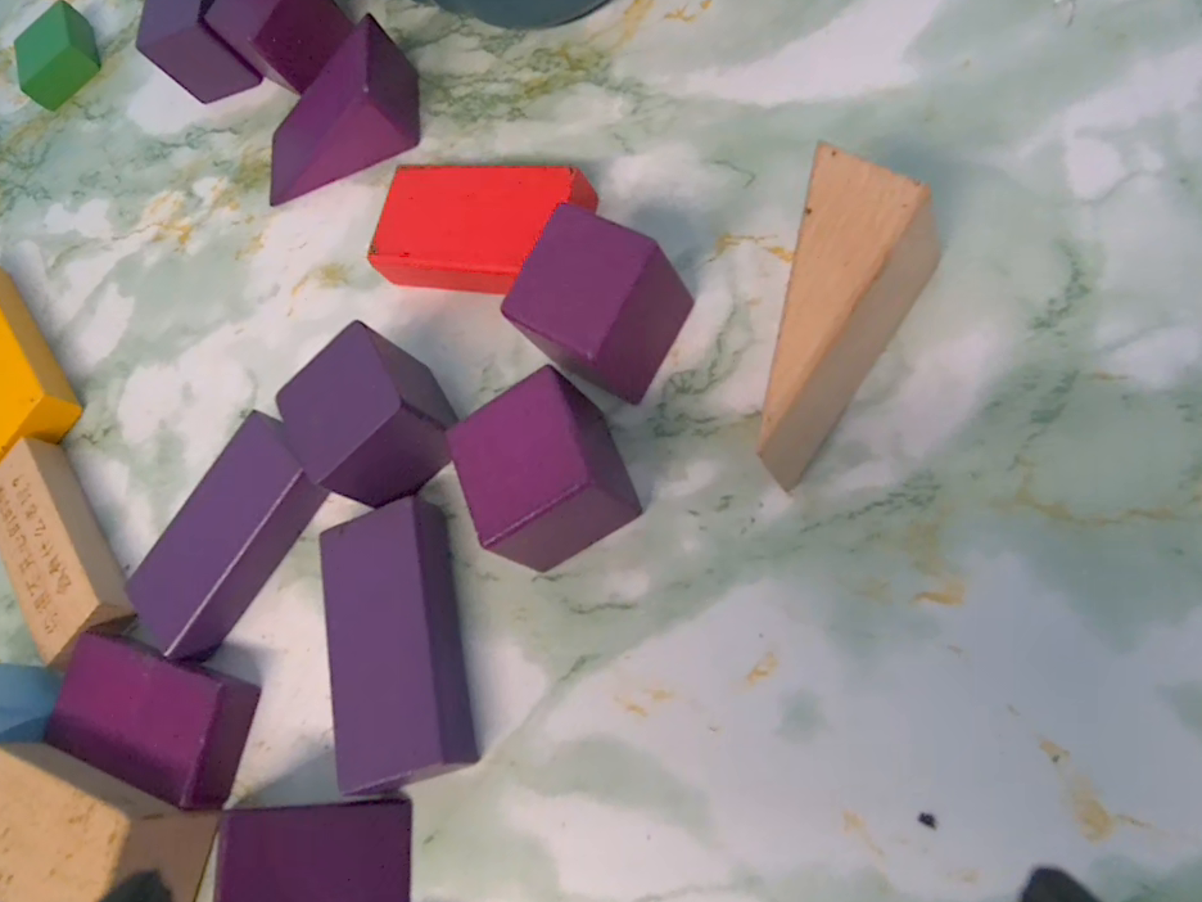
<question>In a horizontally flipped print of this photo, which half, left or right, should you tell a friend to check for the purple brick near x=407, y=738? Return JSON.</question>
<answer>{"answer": "right"}</answer>
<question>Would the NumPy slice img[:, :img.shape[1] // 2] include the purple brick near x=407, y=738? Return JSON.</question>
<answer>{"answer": "yes"}</answer>
